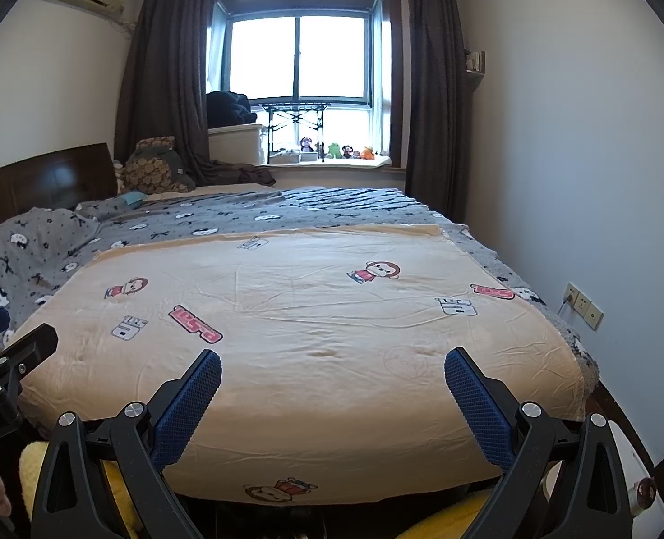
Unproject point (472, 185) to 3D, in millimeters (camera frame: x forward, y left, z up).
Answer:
(1807, -1035, 627)

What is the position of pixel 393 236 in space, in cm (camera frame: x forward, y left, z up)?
(80.3, -18.1, 9.8)

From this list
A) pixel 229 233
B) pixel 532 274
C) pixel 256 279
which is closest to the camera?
pixel 256 279

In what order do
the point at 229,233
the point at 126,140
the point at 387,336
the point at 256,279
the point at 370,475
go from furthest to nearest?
the point at 126,140 > the point at 229,233 > the point at 256,279 > the point at 387,336 > the point at 370,475

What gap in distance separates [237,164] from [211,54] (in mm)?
1218

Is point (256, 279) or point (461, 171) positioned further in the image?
point (461, 171)

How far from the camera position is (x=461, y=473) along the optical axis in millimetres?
291

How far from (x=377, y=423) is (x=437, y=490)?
0.215 meters

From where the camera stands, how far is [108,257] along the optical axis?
2.281ft

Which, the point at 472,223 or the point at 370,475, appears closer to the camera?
the point at 370,475

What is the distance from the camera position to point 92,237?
84.7 centimetres

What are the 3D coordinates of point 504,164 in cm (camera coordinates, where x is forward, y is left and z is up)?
(140.0, -107.1, 65.8)

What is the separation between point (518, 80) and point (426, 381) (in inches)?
69.57

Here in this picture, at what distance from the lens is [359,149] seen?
97.37 inches

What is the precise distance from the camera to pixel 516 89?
111.6 centimetres

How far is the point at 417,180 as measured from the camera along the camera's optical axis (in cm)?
178.5

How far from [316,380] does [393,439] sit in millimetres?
121

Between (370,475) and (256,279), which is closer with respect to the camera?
(370,475)

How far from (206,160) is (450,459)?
203.5cm

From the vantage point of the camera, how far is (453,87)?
1.470m

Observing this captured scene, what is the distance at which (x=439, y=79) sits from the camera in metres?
1.455

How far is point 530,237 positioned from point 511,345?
1252 millimetres

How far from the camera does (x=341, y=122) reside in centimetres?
241.1
